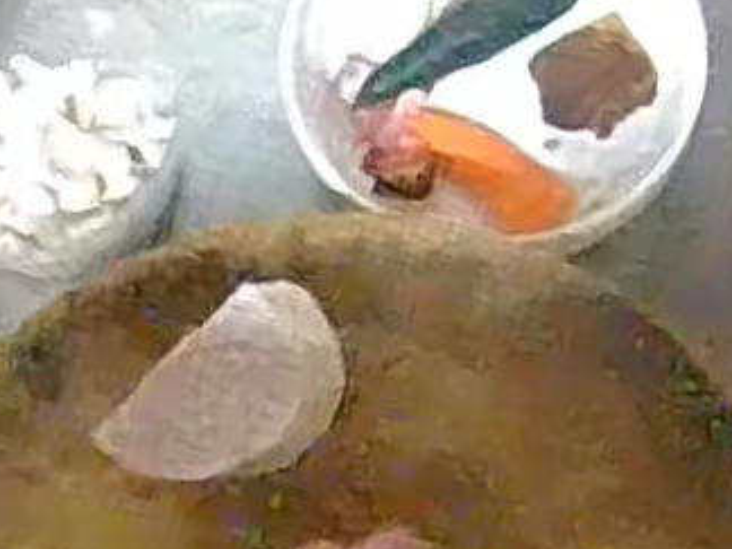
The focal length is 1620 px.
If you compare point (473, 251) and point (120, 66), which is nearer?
point (473, 251)

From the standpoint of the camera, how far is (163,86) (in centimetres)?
77.8

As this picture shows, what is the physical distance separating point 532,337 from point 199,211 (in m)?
0.222

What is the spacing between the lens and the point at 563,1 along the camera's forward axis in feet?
2.518

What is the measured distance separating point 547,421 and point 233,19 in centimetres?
28.8

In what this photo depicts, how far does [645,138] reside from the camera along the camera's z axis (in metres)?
0.746

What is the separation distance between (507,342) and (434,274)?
0.040 m

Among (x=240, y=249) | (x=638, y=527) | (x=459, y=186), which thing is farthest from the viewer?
(x=459, y=186)

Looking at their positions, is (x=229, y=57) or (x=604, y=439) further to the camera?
(x=229, y=57)

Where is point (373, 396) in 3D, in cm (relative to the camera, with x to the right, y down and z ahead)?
(0.3, 4.8, 64.6)

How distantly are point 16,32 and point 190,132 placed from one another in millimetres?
104

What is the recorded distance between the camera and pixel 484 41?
2.528 ft

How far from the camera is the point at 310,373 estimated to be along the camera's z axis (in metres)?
0.610

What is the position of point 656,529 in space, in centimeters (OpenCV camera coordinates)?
(10.8, 9.5, 59.9)

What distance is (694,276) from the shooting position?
887 millimetres

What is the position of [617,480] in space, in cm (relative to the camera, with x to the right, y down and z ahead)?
(9.5, 7.7, 60.8)

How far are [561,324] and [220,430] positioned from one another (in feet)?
0.445

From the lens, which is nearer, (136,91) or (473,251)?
(473,251)

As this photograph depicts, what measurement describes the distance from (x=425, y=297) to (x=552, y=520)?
0.101 m

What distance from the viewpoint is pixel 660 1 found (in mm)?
754

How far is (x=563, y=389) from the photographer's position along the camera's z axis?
24.47 inches

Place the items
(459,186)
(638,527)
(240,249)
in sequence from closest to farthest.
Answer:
1. (638,527)
2. (240,249)
3. (459,186)

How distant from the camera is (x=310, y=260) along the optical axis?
65.8cm
